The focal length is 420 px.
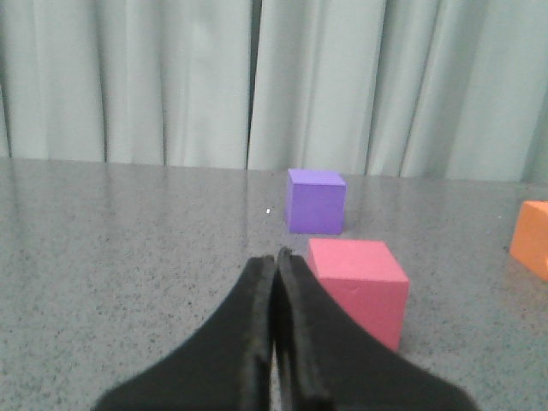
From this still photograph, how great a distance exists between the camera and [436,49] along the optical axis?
694 millimetres

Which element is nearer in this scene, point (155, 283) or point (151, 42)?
point (155, 283)

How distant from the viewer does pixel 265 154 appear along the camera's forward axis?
72.6 cm

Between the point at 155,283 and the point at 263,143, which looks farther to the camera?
the point at 263,143

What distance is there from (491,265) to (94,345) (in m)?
0.375

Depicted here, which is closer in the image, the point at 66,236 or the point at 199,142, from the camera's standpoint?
the point at 66,236

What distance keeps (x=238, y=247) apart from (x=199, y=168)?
12.45 inches

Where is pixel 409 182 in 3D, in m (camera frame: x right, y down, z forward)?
(0.230, -0.006, 0.719)

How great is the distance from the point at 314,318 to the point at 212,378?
0.087ft

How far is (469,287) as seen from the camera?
1.279 feet

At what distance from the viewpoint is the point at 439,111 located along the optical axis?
731 mm

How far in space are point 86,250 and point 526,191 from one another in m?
0.678

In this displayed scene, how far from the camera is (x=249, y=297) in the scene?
3.65 inches

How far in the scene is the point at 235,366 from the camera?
65mm

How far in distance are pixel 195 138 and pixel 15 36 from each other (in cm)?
31.0

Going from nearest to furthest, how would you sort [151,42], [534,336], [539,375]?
[539,375]
[534,336]
[151,42]

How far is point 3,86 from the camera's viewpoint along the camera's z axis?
67.5 cm

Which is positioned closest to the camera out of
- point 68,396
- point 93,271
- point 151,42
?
point 68,396

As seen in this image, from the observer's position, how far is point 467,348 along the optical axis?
0.305 meters

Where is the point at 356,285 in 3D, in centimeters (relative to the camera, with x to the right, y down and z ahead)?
(5.3, 6.4, 27.1)

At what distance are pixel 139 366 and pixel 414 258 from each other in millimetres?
292

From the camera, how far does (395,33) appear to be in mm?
700

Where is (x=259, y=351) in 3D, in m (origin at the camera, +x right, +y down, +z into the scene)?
(-0.003, 0.029, 0.073)
